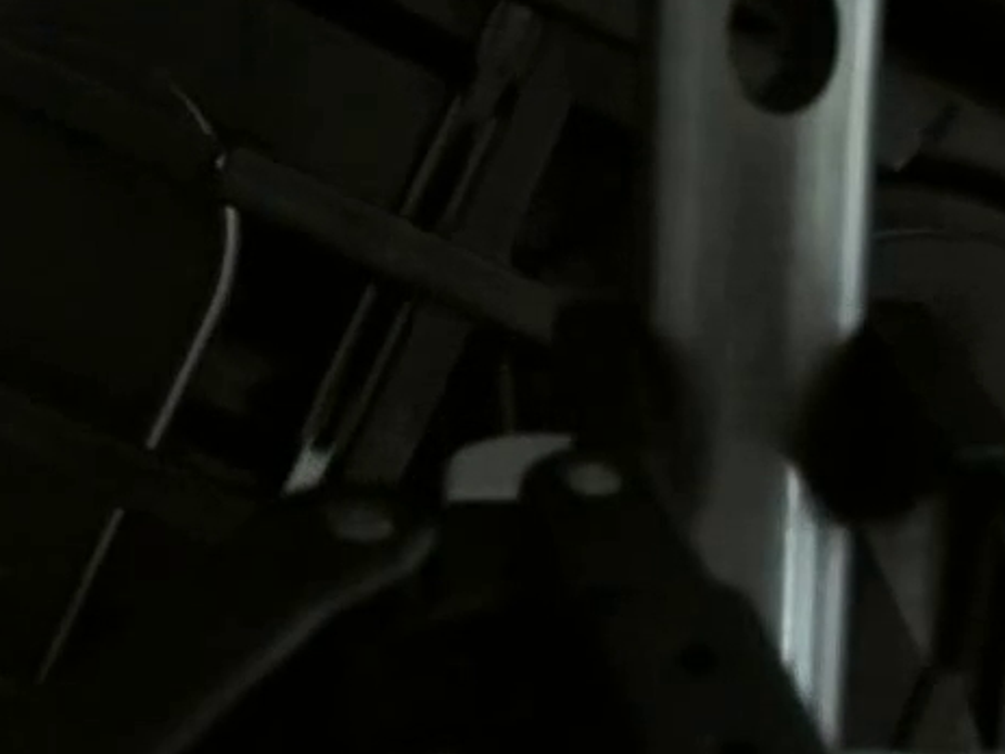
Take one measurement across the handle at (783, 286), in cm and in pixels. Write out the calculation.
True size ≈ 2.2 cm
Edges: (651, 280), (867, 291)
Apparent size = √((867 - 651)² + (291 - 280)²) = 216 px
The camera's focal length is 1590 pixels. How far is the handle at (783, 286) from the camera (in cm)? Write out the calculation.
Distance = focal length × true size / apparent size = 1590 × 2.2 / 216 = 16.2 cm
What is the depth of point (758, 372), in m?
0.163
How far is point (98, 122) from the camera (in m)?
0.256
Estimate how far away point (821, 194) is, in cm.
16.3
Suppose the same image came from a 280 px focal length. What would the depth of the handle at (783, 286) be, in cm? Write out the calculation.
Distance = focal length × true size / apparent size = 280 × 2.2 / 216 = 2.9 cm
